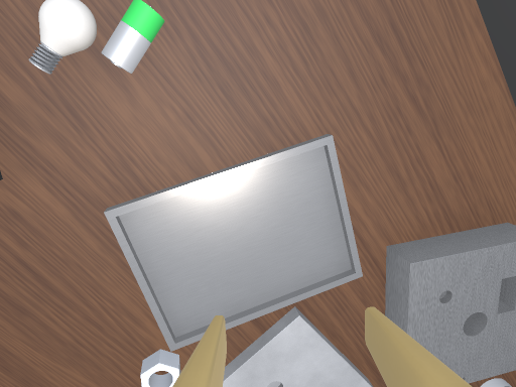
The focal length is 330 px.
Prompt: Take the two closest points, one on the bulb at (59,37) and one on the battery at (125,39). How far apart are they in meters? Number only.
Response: 0.008

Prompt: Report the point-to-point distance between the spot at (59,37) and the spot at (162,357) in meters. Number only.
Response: 0.308

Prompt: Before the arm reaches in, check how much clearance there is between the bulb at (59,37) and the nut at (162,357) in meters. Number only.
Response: 0.284

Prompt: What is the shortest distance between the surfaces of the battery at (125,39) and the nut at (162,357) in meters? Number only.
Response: 0.279

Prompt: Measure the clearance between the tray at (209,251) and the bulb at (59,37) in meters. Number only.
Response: 0.117

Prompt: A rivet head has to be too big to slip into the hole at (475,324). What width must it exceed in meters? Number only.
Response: 0.032

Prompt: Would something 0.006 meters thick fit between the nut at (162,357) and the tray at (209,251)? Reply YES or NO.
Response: YES

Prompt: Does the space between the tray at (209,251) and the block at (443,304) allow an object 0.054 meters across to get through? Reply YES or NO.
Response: NO

